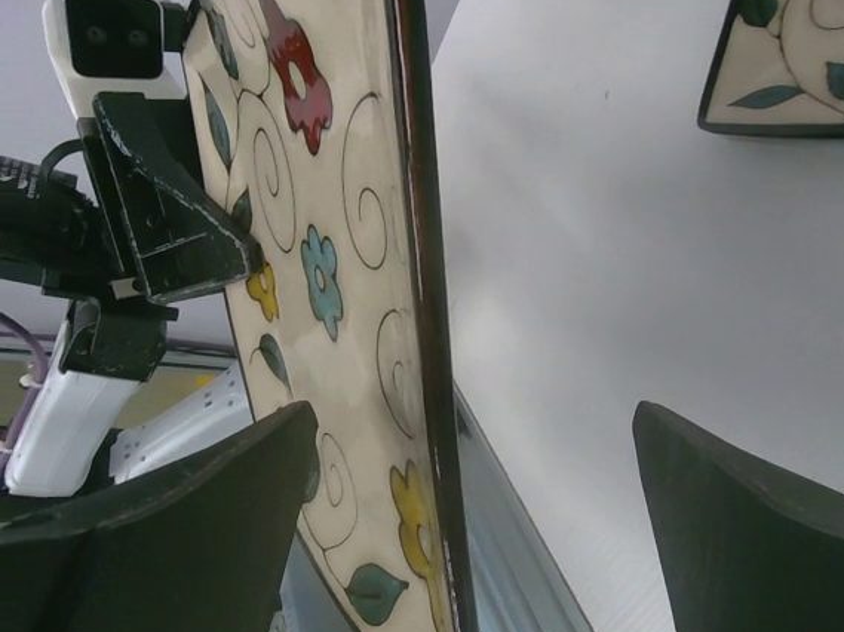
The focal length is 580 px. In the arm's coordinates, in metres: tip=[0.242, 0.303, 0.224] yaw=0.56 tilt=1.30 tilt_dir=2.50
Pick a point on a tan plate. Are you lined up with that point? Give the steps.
Tan plate: at (312, 91)
Spot straight below the gripper: (835, 449)
Gap right in the image ~ -0.013 m
Gap up in the image ~ 0.086 m
Image right, in the arm's axes = (cos(yaw), sin(yaw)) = (cos(0.56), sin(0.56)) = (0.847, 0.531)
Image up, in the arm's axes = (-sin(yaw), cos(yaw)) = (-0.531, 0.847)
Move = gap right * image right + gap up * image up = -0.013 * (0.847, 0.531) + 0.086 * (-0.531, 0.847) = (-0.057, 0.066) m
New position = tip + move = (0.242, 0.303) + (-0.057, 0.066) = (0.185, 0.369) m
Distance to move = sqrt((-0.057)**2 + 0.066**2) = 0.087 m
Lined up (within 0.02 m)? 0.087 >= 0.02, so no
